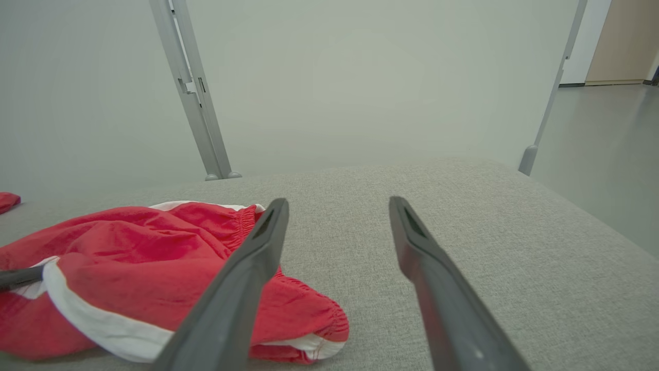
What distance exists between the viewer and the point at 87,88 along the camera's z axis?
1.986ft

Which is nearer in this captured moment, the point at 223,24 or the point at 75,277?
the point at 75,277

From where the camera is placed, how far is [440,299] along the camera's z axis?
0.064 meters

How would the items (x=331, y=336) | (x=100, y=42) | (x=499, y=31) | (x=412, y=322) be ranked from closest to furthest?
(x=331, y=336) < (x=412, y=322) < (x=100, y=42) < (x=499, y=31)

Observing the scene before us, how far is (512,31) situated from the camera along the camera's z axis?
627 mm

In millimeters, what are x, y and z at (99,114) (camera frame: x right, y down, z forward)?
(-595, -184, 639)

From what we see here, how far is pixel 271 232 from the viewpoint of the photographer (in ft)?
0.289

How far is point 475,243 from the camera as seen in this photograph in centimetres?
26.4

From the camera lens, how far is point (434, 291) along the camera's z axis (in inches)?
2.64

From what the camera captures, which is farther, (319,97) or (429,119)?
(429,119)

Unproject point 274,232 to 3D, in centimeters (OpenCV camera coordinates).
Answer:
(-1.9, 1.7, 9.0)

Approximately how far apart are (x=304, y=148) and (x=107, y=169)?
567 millimetres

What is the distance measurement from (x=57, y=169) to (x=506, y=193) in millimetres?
1086

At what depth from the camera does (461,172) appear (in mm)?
406

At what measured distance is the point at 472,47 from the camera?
63.8 centimetres

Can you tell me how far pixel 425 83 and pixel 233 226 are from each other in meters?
0.625

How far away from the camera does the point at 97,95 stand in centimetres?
61.5

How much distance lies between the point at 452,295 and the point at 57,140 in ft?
3.233

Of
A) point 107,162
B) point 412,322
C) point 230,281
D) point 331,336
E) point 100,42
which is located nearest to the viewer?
point 230,281

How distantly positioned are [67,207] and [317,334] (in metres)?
0.465

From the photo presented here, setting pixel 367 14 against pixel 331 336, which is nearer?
pixel 331 336

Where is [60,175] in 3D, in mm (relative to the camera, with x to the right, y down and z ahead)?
(-781, -28, 707)

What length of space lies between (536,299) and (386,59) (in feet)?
1.950
